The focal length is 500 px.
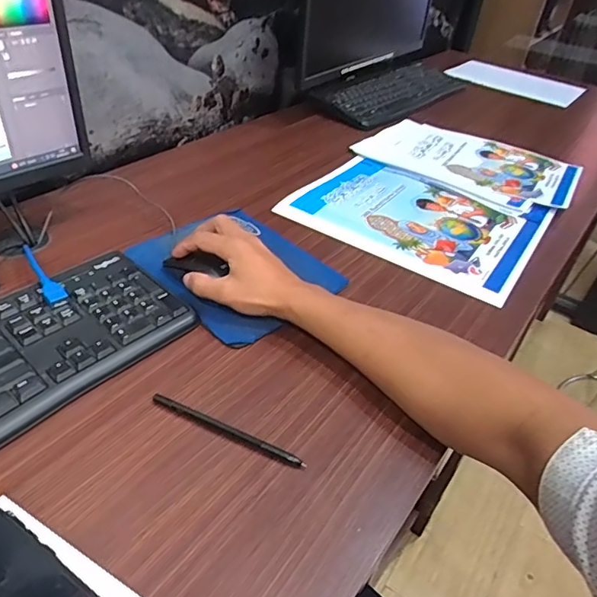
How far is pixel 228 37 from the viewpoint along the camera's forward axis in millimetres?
858

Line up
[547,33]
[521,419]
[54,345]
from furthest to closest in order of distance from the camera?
[547,33]
[54,345]
[521,419]

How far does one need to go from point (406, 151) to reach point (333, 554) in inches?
29.19

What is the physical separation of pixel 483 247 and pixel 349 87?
553 millimetres

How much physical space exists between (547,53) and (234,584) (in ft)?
8.90

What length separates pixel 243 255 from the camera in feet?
1.61

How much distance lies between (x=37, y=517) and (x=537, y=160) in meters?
0.97

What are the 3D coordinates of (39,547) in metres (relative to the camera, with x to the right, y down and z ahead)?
(-0.165, 0.158, 0.314)

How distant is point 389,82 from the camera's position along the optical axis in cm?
116.5

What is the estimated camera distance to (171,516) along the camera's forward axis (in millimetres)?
353

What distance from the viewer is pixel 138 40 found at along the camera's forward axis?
71.5cm

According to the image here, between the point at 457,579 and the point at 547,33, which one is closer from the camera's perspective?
the point at 457,579

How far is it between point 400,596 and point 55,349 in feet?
3.11

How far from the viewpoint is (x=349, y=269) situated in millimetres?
645

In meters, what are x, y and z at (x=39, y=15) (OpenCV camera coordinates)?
(-0.254, -0.278, 0.482)

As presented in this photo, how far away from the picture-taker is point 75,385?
412 mm

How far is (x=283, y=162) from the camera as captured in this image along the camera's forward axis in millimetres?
866

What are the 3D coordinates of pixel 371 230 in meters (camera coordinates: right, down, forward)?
(0.099, -0.092, 0.678)

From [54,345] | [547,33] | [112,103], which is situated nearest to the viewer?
[54,345]

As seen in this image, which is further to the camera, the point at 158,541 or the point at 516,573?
the point at 516,573

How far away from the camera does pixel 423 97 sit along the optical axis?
1.14 metres

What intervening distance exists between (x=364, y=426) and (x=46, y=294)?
0.32 meters

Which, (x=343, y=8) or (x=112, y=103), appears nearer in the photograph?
(x=112, y=103)
